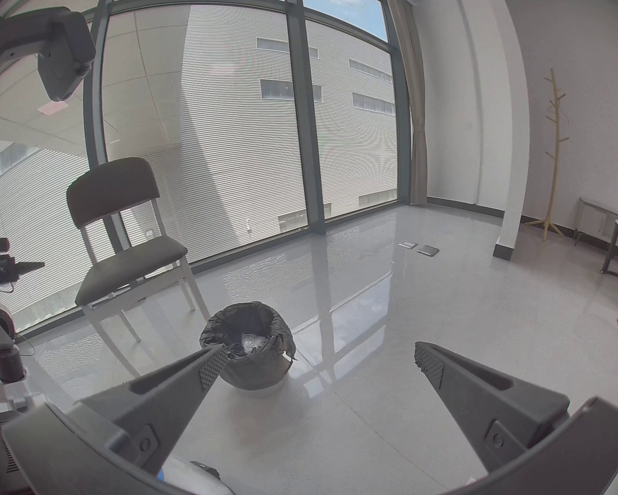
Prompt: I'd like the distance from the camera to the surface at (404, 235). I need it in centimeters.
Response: Roughly 156.1 cm from the viewpoint.

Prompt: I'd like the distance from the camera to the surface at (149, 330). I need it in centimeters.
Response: Roughly 81.0 cm from the viewpoint.

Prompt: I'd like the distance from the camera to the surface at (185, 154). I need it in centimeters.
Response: Roughly 113.8 cm from the viewpoint.

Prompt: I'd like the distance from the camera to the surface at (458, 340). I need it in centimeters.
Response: Roughly 59.4 cm from the viewpoint.

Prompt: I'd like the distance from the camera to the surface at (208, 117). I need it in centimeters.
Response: Roughly 114.1 cm from the viewpoint.

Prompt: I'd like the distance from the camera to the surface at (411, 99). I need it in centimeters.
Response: Roughly 187.7 cm from the viewpoint.

